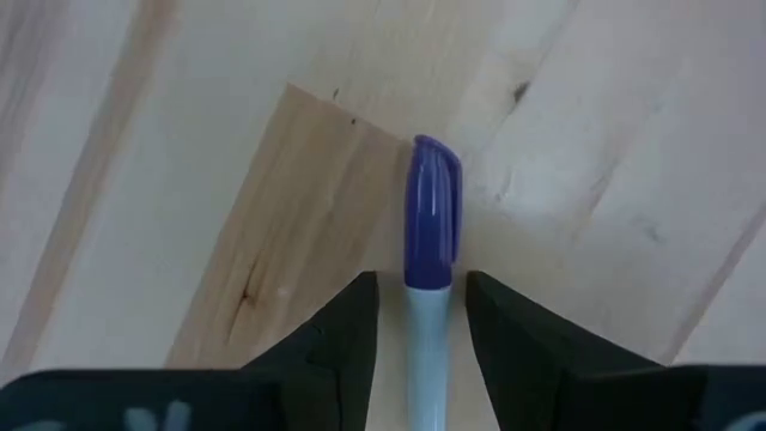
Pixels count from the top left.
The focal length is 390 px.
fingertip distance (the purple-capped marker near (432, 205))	27 mm
